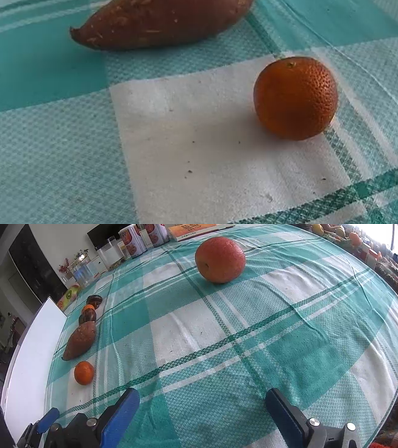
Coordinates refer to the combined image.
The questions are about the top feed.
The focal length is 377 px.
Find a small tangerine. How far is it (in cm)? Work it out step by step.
Pixel: (295, 96)
Opposite edges: (296, 56), (296, 140)
Apparent size = 140 − 56 = 84 px
Physical size ≈ 3.1 cm
Depth = focal length × physical size ÷ apparent size = 377 × 3.1 ÷ 84 = 13.9 cm
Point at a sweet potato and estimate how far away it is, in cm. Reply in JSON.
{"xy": [173, 2], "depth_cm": 15.8}
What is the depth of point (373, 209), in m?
0.122
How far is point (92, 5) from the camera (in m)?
0.208
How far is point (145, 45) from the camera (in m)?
0.174
